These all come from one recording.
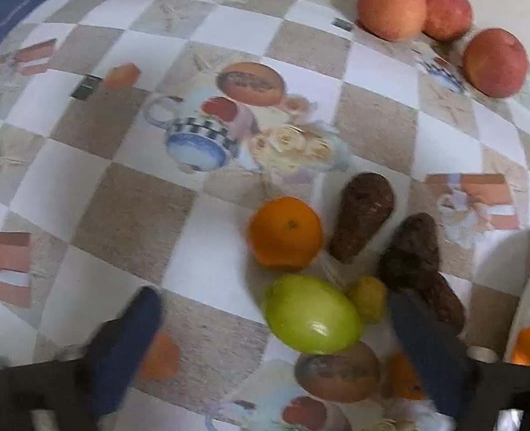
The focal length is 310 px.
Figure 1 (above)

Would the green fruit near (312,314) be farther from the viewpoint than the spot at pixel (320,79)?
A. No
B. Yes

A

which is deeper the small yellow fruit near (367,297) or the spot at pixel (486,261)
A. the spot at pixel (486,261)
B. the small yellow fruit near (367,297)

A

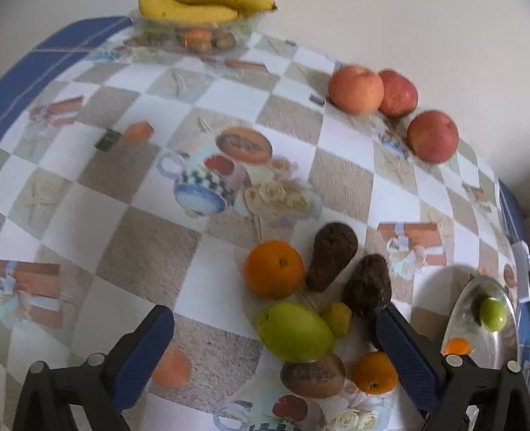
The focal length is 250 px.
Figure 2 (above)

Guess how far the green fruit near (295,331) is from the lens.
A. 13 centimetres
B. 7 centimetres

A

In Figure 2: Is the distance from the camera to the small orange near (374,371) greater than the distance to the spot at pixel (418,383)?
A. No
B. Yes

B

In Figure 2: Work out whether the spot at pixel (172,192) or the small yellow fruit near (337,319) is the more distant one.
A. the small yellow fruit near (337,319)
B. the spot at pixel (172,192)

B

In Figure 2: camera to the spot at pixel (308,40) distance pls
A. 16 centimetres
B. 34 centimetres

B

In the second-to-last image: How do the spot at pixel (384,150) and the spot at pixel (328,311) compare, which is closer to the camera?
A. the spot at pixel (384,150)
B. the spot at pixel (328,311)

B

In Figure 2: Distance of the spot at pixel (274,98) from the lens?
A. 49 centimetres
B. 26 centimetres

B

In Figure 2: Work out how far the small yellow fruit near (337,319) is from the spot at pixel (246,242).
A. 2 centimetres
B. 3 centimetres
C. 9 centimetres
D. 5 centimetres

C

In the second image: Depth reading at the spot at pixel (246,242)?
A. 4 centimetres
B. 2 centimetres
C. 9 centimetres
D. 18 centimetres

D

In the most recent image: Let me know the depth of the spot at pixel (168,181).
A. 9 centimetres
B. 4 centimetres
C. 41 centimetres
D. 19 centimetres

D

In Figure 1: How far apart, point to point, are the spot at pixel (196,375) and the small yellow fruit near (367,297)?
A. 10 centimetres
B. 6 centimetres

A

